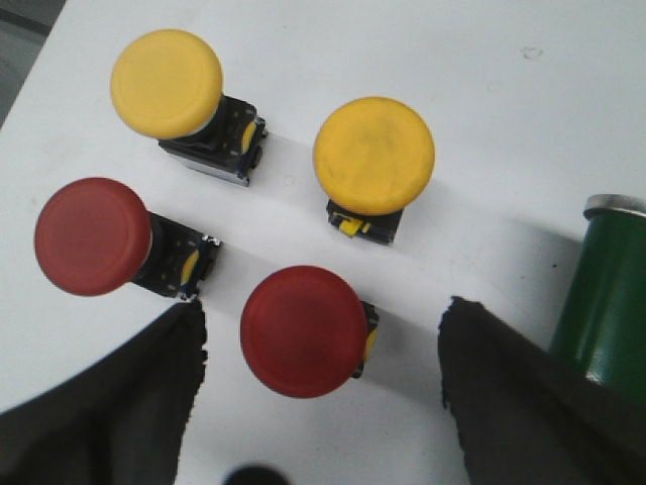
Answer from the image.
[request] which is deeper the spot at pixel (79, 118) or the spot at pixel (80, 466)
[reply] the spot at pixel (79, 118)
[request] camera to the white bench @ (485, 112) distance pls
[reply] about 23.1 cm
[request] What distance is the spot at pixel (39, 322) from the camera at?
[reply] about 23.5 cm
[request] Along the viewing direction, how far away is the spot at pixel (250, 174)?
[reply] about 23.8 cm
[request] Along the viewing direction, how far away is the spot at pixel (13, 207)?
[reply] about 24.7 cm
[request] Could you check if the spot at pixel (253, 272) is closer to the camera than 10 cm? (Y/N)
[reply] N
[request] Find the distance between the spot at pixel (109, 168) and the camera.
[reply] about 24.6 cm
